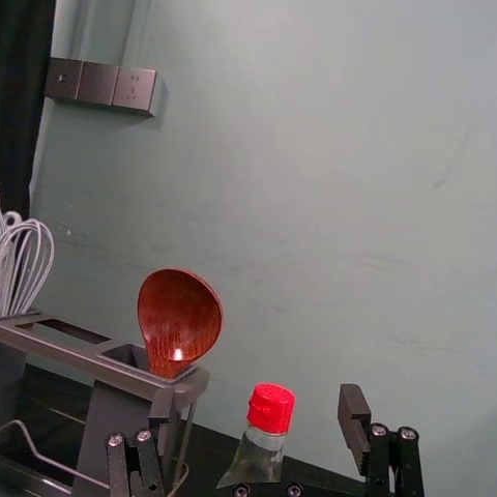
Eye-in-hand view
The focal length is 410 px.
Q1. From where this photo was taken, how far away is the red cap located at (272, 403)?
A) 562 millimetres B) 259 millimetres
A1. B

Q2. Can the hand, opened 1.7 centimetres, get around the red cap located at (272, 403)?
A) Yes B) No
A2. B

